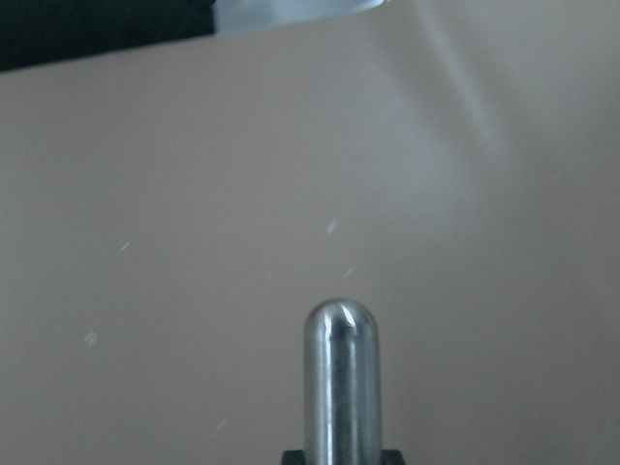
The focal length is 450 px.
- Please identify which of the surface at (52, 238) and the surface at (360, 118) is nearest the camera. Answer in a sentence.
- Of the surface at (52, 238) and the surface at (360, 118), the camera is closer to the surface at (52, 238).
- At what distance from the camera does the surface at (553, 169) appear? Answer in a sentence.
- The camera's distance to the surface at (553, 169) comes out to 14.8 inches.
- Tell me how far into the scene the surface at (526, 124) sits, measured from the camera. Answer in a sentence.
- The depth of the surface at (526, 124) is 15.5 inches.
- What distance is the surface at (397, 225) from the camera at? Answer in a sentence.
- The surface at (397, 225) appears at a camera distance of 13.5 inches.
